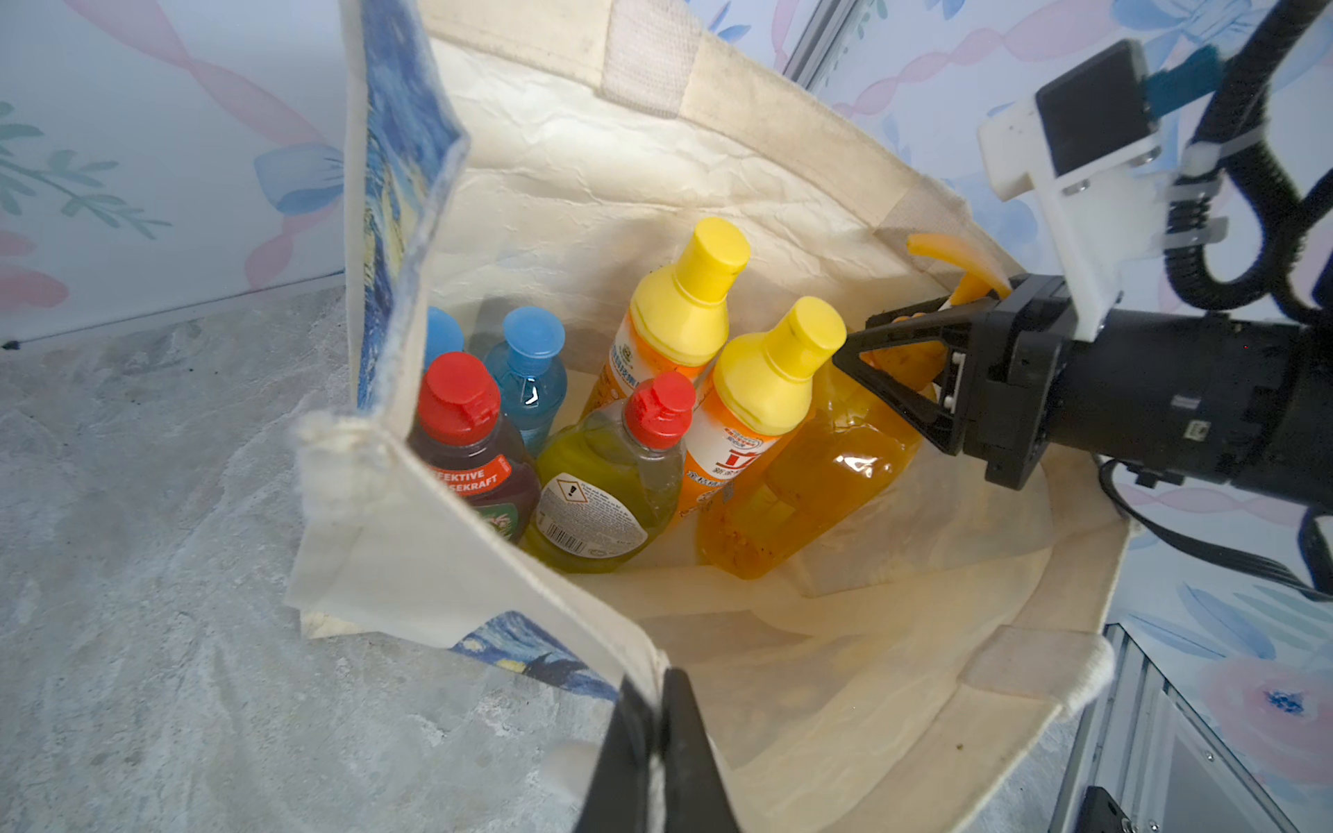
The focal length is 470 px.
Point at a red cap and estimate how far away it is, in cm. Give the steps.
Position in the image: (659, 409)
Opposite edges: (639, 441), (684, 377)
Span in the image = √((684 - 639)² + (441 - 377)²) = 78 px
Real span ≈ 3.4 cm
Distance from the camera = focal length · real span / span in the image = 470 · 3.4 / 78 = 20.5 cm
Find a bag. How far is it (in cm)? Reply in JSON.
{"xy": [687, 128], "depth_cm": 21.3}
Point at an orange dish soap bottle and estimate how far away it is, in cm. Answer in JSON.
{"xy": [854, 446], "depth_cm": 26.2}
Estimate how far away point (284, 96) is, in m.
0.30
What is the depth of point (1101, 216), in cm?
17.1
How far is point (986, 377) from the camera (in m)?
0.20
